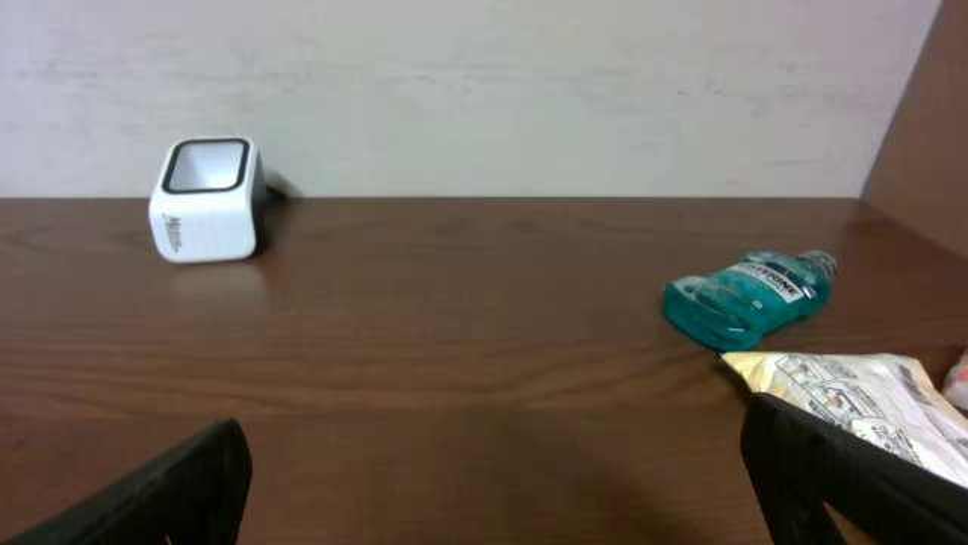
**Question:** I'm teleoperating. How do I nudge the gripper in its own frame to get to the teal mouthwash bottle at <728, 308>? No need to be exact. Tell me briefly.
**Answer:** Shift 18 cm right, 11 cm down and 25 cm forward.

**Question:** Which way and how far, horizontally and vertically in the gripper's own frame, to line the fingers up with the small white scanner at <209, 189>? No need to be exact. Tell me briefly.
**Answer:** You'd move 25 cm left and 5 cm down.

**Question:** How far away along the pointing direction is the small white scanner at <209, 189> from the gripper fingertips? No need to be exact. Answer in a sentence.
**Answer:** Depth-wise, along the approach, the small white scanner at <209, 189> lies in front of the fingers by 36 cm.

